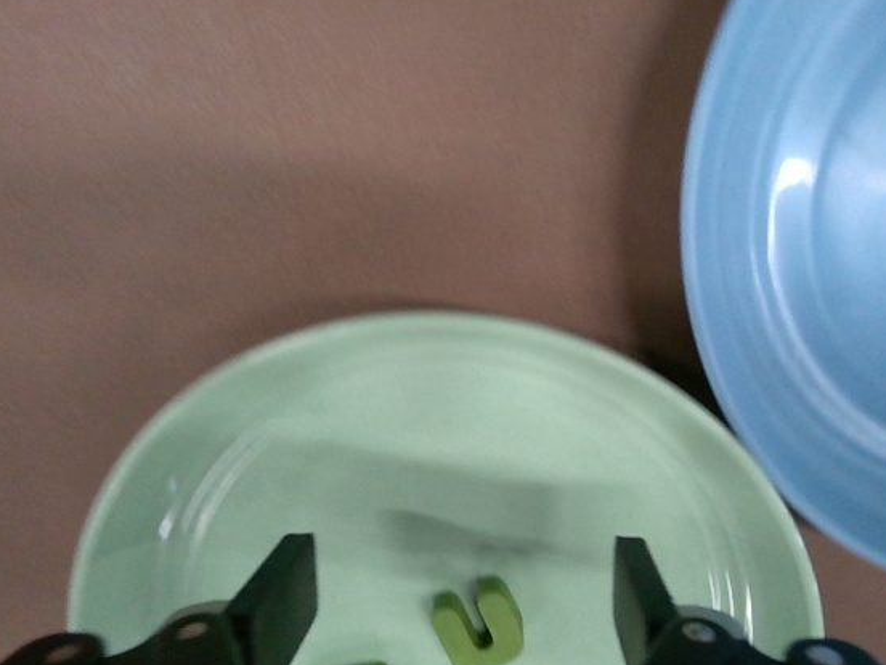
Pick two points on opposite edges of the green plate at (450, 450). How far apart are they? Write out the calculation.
Physical size ≈ 17.1 cm
Edges: (91, 513), (791, 521)
Apparent size = sqrt((791 - 91)^2 + (521 - 513)^2) = 700 px
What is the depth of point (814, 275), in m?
0.155
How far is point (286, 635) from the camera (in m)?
0.135
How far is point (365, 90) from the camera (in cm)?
15.6
